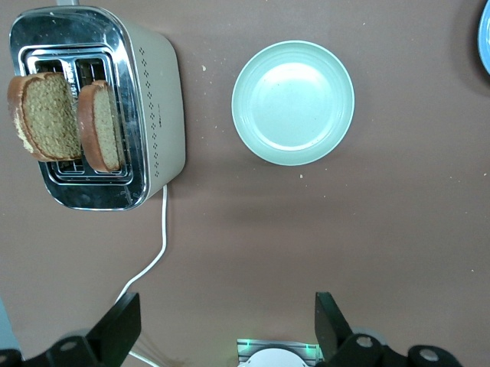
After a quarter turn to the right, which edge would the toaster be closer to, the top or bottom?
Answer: Top
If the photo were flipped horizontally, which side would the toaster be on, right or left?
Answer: Right
